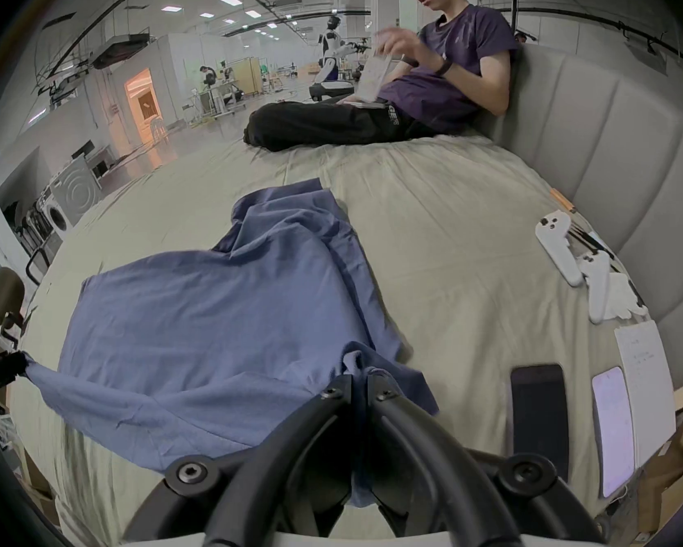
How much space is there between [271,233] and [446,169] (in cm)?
34.8

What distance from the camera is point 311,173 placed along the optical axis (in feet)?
1.395

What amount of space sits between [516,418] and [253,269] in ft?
1.100

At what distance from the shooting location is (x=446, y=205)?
12.92 inches

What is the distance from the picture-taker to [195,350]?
0.707 feet

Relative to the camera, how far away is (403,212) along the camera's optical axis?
12.89 inches

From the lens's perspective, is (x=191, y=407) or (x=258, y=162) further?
(x=258, y=162)

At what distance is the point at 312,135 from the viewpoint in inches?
20.66

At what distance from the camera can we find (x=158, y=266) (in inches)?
11.96

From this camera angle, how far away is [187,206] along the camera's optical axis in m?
0.426

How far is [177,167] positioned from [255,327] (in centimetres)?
74.3

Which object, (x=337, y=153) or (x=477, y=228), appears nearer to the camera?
(x=477, y=228)

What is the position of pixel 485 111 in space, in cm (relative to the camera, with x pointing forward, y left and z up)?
(52.6, -44.2, 52.6)

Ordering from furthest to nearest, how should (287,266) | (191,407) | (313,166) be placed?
(313,166), (287,266), (191,407)

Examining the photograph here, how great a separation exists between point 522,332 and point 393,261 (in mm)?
174

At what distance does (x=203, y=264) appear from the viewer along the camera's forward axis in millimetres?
300

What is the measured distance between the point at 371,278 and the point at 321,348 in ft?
0.327

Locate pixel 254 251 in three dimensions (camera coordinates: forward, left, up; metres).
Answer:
(0.292, 0.114, 0.029)

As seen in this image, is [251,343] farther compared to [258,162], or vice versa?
[258,162]

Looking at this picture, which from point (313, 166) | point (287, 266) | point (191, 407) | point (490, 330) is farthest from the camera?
point (313, 166)

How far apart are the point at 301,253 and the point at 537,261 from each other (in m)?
0.324

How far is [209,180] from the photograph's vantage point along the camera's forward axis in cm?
48.5

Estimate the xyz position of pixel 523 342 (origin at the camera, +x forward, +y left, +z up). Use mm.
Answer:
(191, -195, -74)
